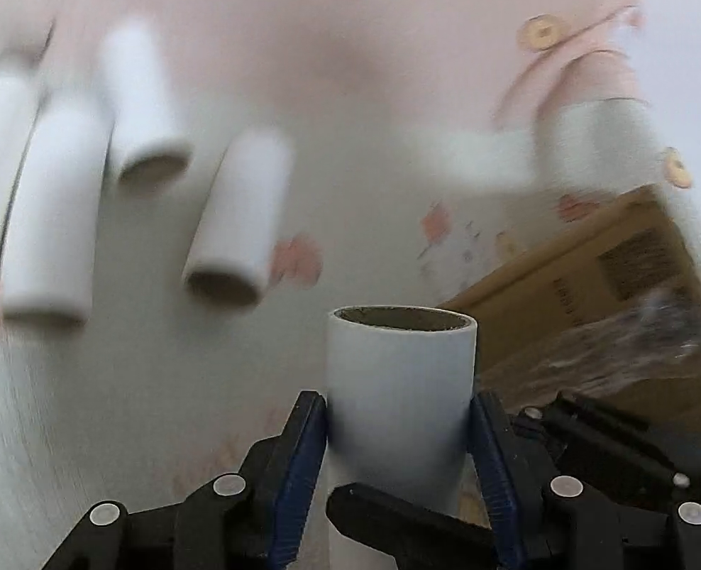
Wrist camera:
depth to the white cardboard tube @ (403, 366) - 10.4 cm
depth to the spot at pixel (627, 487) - 10.6 cm
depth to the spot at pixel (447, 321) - 12.5 cm
